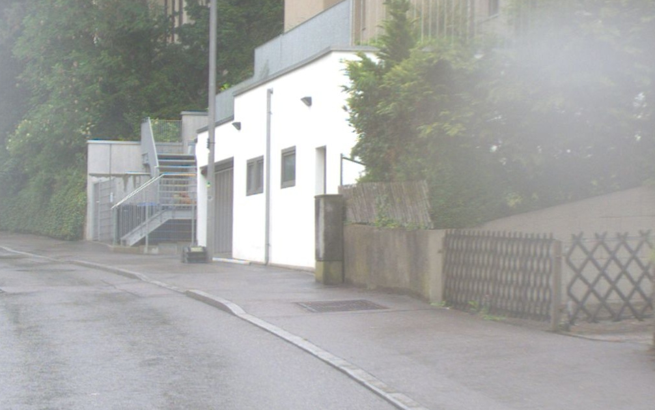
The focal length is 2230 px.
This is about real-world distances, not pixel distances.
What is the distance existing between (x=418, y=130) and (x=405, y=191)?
0.90m

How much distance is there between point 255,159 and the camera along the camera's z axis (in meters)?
46.4

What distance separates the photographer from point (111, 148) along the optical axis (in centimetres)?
6268

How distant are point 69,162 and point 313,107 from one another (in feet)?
91.5

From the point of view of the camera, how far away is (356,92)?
3734 cm

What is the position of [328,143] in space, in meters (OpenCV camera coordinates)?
(0.02, -1.08, 39.41)

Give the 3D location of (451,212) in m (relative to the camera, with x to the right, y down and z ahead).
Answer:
(1.53, 0.09, 27.52)

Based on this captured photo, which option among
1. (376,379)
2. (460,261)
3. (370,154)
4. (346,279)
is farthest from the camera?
(370,154)

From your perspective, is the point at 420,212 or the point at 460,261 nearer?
the point at 460,261

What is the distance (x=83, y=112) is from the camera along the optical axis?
63.7 meters

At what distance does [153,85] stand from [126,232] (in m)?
6.50

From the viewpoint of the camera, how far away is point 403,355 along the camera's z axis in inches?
788

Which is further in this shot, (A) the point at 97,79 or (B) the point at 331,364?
(A) the point at 97,79

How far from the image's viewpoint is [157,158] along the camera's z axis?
62964 mm

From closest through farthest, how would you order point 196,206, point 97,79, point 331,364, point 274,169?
point 331,364
point 274,169
point 196,206
point 97,79

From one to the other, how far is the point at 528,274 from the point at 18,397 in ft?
29.3

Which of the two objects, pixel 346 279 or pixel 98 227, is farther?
pixel 98 227

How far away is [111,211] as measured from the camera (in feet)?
206

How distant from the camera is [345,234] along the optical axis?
33.2m

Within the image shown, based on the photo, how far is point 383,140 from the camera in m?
37.3

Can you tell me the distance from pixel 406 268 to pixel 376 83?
2.89 meters

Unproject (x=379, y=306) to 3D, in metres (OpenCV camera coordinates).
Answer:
(0.64, 1.23, 27.41)

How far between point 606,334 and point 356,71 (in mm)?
15543
